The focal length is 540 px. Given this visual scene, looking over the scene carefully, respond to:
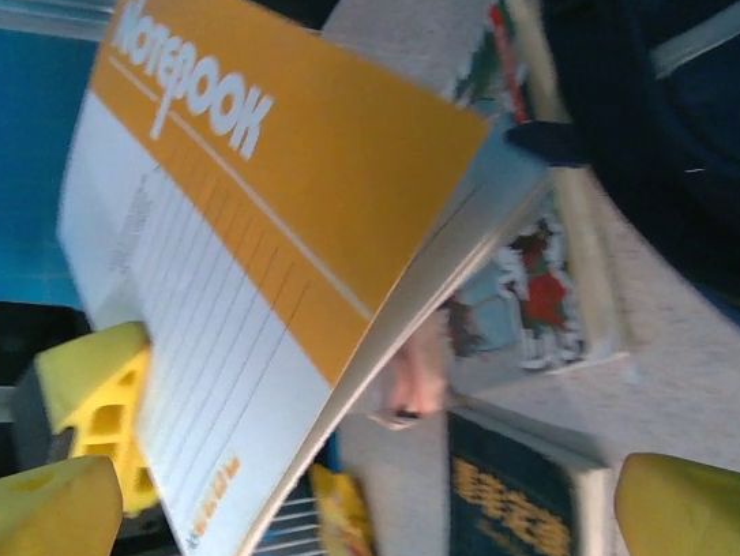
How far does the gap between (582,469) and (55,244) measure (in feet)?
2.057

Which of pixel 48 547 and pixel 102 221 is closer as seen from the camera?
pixel 48 547

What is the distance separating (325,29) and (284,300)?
2.199ft

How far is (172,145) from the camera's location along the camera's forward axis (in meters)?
0.175

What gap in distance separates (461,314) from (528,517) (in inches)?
5.74

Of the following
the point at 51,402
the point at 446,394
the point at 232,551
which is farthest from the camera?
the point at 446,394

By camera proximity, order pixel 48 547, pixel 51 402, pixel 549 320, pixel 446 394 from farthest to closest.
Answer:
pixel 446 394 > pixel 549 320 > pixel 51 402 > pixel 48 547

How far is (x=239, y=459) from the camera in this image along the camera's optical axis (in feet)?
0.427

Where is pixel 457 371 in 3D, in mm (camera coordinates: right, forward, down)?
(67, 412, 72)

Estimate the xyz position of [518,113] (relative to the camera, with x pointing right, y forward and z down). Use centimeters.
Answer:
(8.9, 32.2, -9.9)

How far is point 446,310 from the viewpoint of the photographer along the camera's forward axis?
420mm

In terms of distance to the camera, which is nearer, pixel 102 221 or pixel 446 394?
pixel 102 221

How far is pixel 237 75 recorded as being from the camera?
5.99 inches

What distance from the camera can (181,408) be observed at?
153 mm

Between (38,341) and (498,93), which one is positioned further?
(498,93)

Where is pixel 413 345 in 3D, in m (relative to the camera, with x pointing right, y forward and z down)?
(0.035, 0.426, 0.054)

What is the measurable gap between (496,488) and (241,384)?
10.55 inches

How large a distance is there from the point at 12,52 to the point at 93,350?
64.4 centimetres

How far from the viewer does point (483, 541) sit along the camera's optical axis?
14.28 inches

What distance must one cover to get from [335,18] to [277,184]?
2.009 feet

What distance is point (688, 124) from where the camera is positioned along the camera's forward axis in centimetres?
16.1

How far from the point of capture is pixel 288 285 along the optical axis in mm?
124

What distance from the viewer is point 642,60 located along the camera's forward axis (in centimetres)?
17.3
